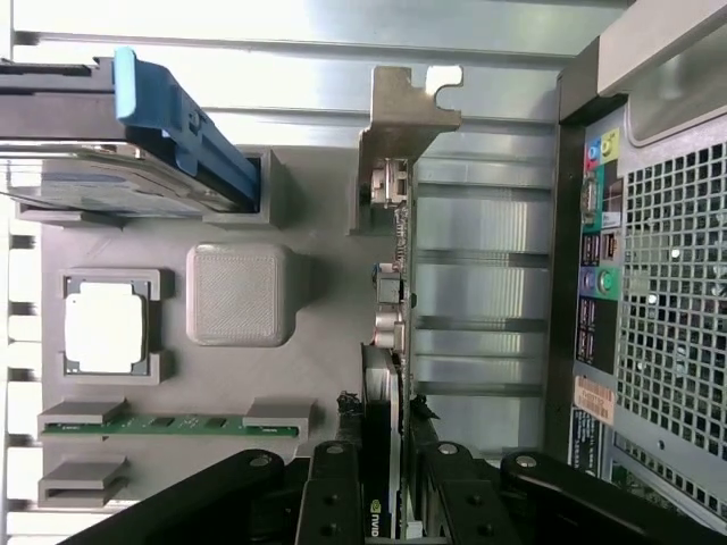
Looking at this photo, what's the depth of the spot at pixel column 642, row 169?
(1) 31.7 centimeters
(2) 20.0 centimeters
(2) 20.0 centimeters
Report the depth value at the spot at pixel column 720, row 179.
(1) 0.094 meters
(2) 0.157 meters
(2) 0.157 meters
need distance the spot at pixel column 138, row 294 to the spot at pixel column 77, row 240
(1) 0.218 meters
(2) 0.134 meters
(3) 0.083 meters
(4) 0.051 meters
(4) 0.051 meters
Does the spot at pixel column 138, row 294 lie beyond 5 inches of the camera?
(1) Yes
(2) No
(1) Yes
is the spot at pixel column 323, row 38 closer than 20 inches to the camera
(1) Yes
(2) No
(1) Yes
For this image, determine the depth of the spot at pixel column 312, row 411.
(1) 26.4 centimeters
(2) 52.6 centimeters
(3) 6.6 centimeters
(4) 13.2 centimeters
(1) 26.4 centimeters
